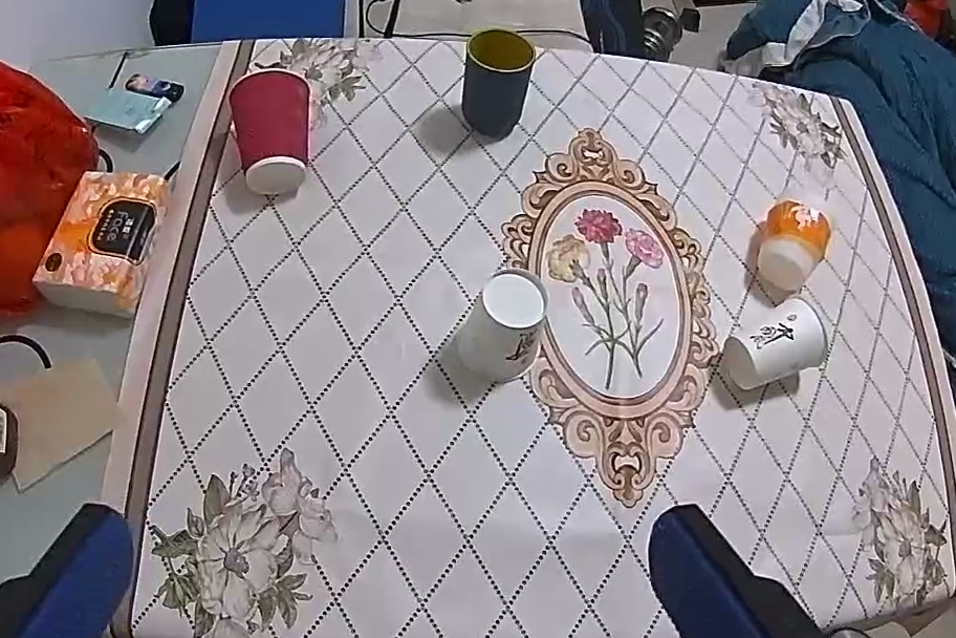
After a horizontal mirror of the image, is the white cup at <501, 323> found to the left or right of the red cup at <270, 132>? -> Left
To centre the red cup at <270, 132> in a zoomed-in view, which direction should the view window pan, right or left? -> Left
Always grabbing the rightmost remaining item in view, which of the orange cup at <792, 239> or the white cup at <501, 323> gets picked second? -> The white cup
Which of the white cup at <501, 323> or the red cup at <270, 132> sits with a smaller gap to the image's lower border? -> The white cup
